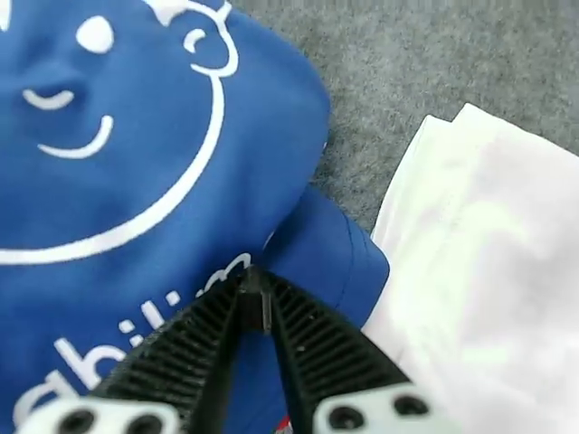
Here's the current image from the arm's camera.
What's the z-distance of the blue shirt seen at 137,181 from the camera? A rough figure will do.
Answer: The camera is 0.10 m from the blue shirt seen at 137,181.
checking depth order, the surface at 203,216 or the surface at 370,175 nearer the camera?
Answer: The surface at 203,216 is closer.
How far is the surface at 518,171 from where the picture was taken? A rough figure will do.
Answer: The camera is 0.18 m from the surface at 518,171.
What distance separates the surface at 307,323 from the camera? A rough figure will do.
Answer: Close to 0.10 m.
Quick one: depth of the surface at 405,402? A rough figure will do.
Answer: Estimated at 0.08 m.
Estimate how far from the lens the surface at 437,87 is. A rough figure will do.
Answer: That's 0.18 m.
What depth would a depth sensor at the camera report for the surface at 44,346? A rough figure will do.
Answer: The camera is 0.09 m from the surface at 44,346.
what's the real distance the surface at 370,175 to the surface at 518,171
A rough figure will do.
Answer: They're about 0.07 m apart.
